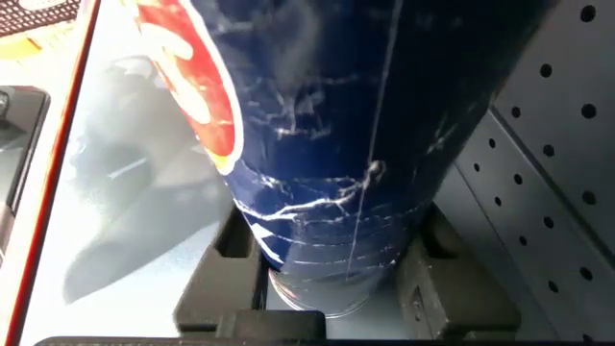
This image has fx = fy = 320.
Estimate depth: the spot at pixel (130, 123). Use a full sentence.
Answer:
The spot at pixel (130, 123) lies at roughly 254mm from the camera.
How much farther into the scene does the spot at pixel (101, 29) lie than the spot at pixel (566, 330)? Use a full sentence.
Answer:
Behind the spot at pixel (566, 330), at a greater camera distance, sits the spot at pixel (101, 29), by 203mm.
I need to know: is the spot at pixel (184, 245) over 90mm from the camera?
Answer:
yep
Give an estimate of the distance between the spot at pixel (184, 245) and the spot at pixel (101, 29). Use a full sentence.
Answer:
Measured in 3D, the distance from the spot at pixel (184, 245) to the spot at pixel (101, 29) is 297mm.
